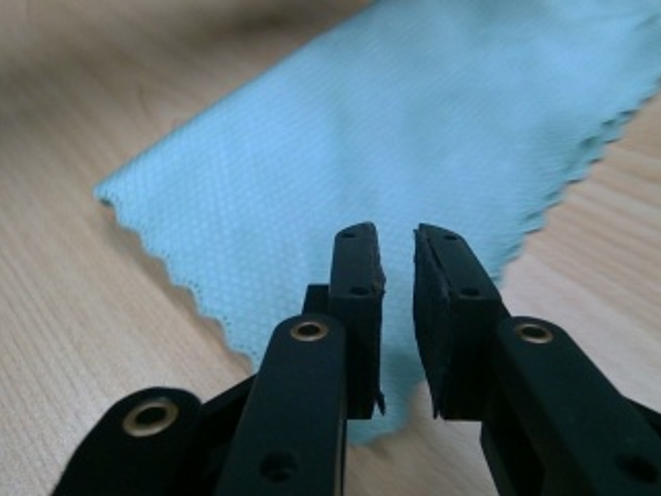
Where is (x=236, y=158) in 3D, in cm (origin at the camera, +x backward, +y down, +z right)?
(-16.5, -3.2, -3.4)

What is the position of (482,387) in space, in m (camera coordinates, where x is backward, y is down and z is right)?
(-0.074, 0.023, 0.026)

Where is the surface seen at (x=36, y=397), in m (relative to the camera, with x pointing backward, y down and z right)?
(-0.130, 0.042, -0.082)

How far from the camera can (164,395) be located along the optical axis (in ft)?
0.207

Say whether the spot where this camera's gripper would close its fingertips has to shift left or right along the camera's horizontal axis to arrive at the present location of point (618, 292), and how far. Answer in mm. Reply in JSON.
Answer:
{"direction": "right", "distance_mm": 70}

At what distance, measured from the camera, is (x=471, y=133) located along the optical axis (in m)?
0.170

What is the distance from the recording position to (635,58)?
0.609ft

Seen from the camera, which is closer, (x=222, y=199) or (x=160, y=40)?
(x=222, y=199)

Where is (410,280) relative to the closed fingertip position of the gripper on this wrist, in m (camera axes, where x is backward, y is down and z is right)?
(-0.015, 0.003, 0.007)

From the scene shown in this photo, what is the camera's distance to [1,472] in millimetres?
120

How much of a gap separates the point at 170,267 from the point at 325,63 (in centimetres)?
10.7

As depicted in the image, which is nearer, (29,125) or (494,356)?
(494,356)

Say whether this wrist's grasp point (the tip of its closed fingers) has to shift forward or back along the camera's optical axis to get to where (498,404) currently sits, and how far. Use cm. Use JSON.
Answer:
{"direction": "back", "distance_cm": 4.2}

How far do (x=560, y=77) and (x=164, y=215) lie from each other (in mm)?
168

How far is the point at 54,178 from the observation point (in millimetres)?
180

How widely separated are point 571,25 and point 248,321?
199mm

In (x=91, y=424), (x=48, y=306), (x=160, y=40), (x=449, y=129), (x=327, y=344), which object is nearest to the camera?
(x=327, y=344)

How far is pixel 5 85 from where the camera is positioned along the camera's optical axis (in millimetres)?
218

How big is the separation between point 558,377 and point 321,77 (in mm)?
159

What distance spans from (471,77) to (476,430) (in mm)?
144

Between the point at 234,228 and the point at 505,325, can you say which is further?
the point at 234,228

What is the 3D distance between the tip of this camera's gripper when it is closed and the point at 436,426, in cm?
4.1

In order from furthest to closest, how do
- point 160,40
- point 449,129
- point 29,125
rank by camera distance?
point 160,40 → point 29,125 → point 449,129

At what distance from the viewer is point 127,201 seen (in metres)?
0.158

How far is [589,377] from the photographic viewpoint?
0.187ft

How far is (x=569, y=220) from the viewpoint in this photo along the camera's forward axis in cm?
14.5
